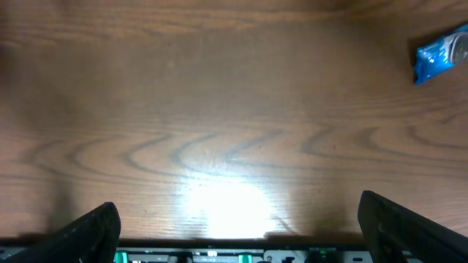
<question>What left/right and up/down correction puts the blue snack packet seen at (444, 53) dead ahead of the jaws?
[A] left by 306 millimeters, up by 31 millimeters
[B] left by 306 millimeters, down by 31 millimeters
[C] right by 306 millimeters, up by 31 millimeters
[D] right by 306 millimeters, down by 31 millimeters</question>
<answer>[C] right by 306 millimeters, up by 31 millimeters</answer>
<question>How far into the scene is the blue snack packet seen at (444, 53), counting from the camera?
[A] 743 millimeters
[B] 342 millimeters
[C] 504 millimeters
[D] 1095 millimeters</question>
<answer>[B] 342 millimeters</answer>
